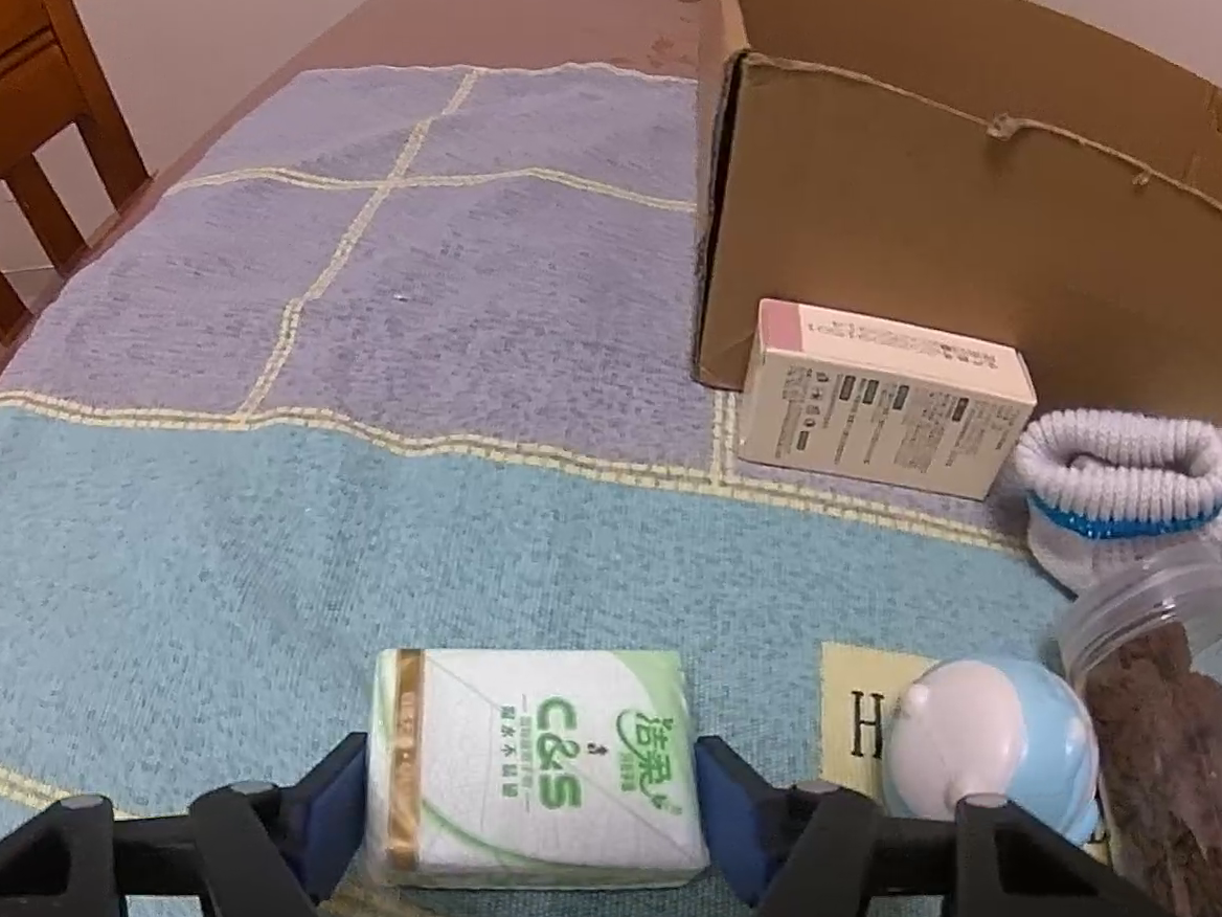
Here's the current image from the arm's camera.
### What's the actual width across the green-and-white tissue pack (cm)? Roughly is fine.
6 cm

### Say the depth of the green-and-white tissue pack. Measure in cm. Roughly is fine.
14 cm

